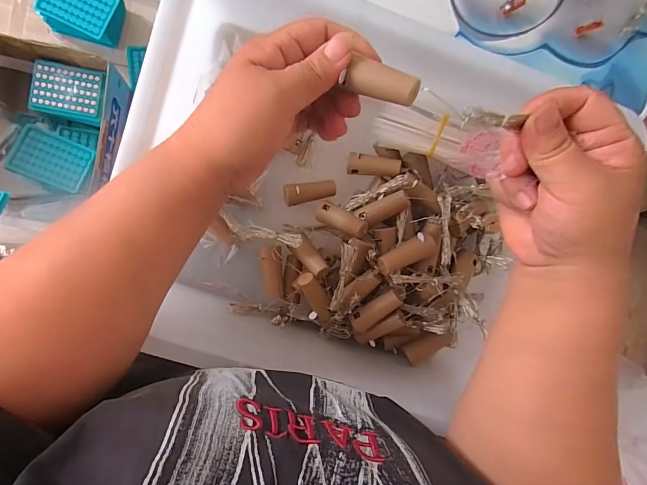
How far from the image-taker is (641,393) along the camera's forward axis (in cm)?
95.4

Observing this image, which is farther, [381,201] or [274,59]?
[381,201]

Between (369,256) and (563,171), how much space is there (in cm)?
15.0

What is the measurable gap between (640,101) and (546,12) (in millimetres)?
129

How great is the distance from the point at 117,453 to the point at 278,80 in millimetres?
199

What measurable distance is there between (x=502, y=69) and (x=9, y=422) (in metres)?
0.381

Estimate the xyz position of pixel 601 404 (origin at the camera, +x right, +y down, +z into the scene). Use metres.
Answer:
(0.176, 0.104, 0.262)

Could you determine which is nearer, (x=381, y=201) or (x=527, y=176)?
(x=527, y=176)

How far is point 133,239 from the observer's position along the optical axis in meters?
0.194

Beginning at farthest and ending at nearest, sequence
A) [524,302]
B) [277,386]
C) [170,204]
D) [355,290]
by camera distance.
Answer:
[355,290]
[524,302]
[277,386]
[170,204]

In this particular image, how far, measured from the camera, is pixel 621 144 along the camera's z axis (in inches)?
8.90

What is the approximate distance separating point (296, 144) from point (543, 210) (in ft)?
0.667

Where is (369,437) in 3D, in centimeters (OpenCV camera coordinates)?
(2.6, 11.4, 22.3)

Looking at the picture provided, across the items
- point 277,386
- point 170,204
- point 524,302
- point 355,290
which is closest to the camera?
point 170,204

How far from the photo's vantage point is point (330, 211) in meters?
0.352

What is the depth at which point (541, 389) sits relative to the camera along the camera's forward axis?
26.1 cm

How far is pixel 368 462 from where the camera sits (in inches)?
8.03

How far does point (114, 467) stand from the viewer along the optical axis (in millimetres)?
156

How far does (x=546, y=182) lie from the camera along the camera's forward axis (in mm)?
232

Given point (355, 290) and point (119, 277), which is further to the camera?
point (355, 290)

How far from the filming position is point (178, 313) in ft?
0.996

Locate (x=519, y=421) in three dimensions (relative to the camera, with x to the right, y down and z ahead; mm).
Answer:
(129, 120, 267)

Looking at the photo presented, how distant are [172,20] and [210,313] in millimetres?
232
